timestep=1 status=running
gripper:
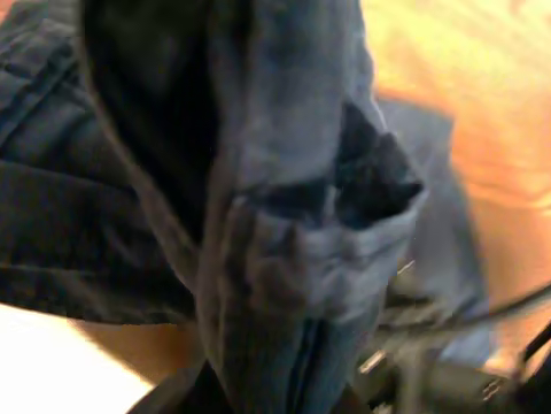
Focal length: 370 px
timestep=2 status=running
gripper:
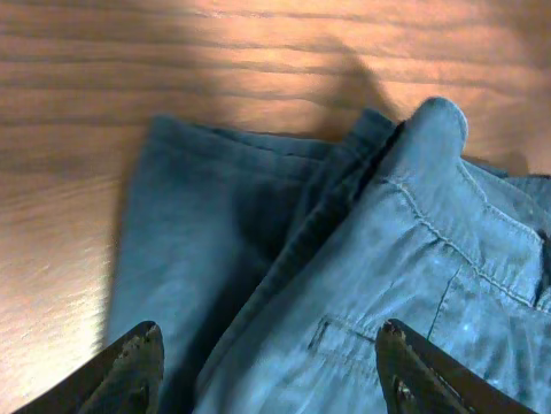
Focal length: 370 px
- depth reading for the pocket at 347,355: 19.1cm
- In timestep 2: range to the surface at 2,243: 14.2cm
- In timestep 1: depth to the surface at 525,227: 46.5cm
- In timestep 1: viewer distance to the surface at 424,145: 37.4cm
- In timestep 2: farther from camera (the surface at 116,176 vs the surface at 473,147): The surface at 473,147
